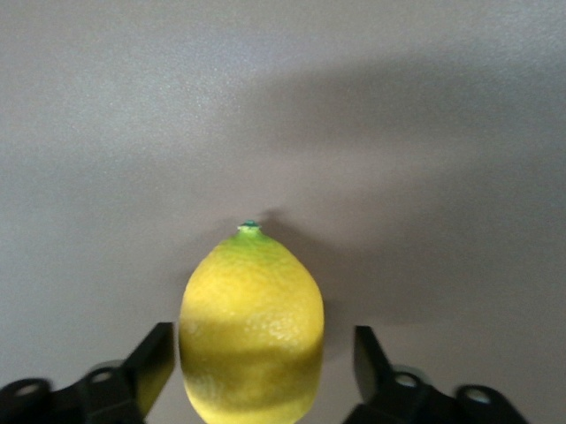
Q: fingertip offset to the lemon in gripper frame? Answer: Left 0.1 cm, up 3.1 cm, back 4.4 cm
